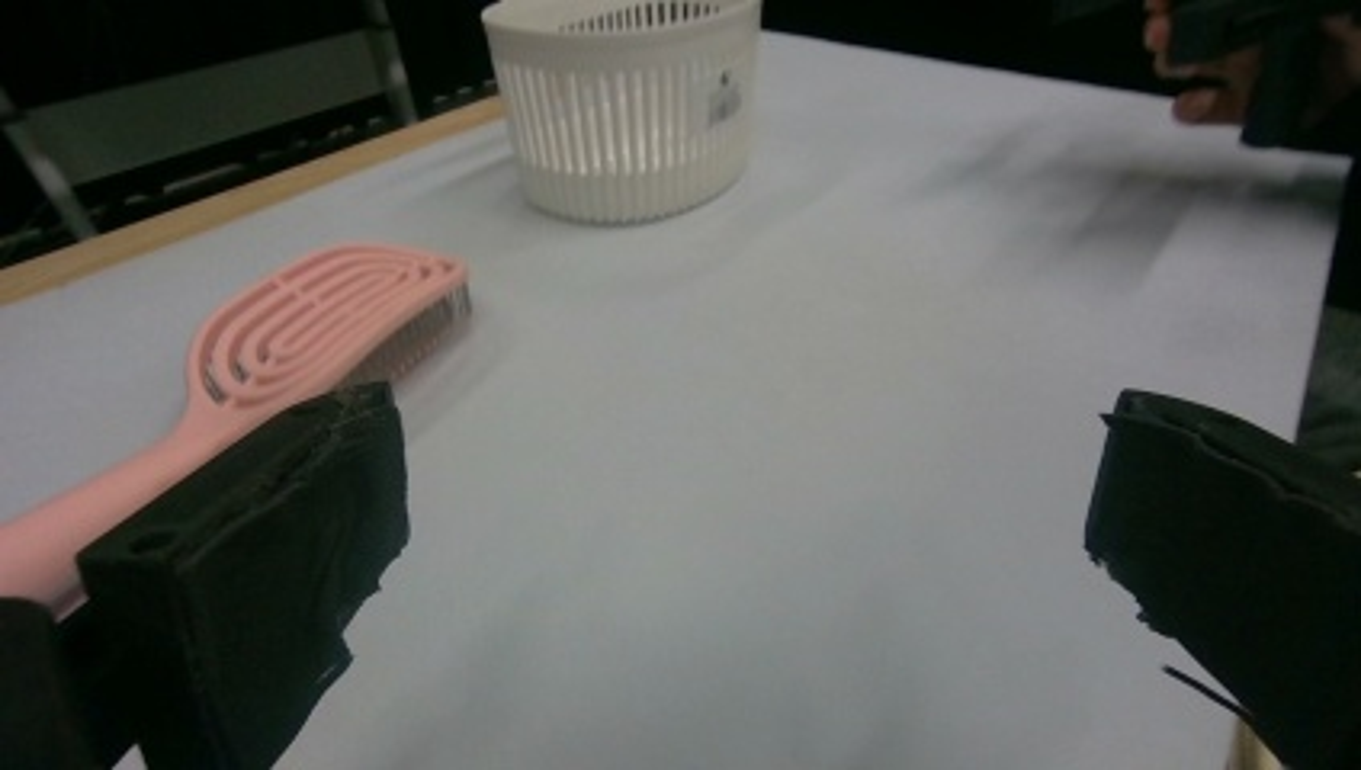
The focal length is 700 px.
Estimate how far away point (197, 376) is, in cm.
25.0
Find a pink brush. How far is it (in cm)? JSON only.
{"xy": [341, 319], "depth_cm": 26.9}
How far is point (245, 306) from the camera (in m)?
0.27
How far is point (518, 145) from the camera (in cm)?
38.2
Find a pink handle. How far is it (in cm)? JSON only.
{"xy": [62, 524], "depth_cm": 20.3}
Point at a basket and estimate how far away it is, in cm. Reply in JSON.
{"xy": [627, 72], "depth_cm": 33.0}
